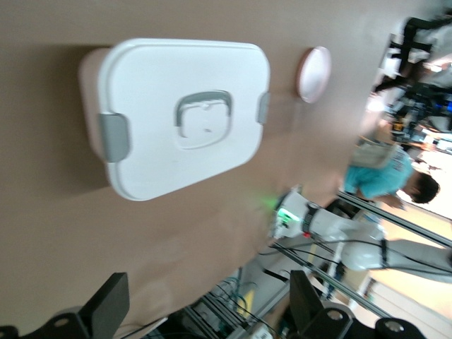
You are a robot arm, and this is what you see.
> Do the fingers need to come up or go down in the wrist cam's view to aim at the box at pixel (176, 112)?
Nudge it up.
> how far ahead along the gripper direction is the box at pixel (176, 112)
The box at pixel (176, 112) is 258 millimeters ahead.
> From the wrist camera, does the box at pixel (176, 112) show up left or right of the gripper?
Easy: left.
